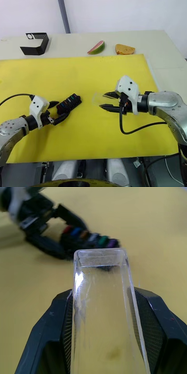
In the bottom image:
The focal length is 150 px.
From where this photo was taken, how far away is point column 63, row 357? That's 6.3 centimetres.
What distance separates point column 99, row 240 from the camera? Around 22.7 centimetres.
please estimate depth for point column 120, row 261 It's roughly 11.5 centimetres from the lens.
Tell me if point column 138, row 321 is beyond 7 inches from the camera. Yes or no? No.
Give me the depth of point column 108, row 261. Approximately 11.6 centimetres.
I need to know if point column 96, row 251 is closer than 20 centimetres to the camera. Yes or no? Yes.
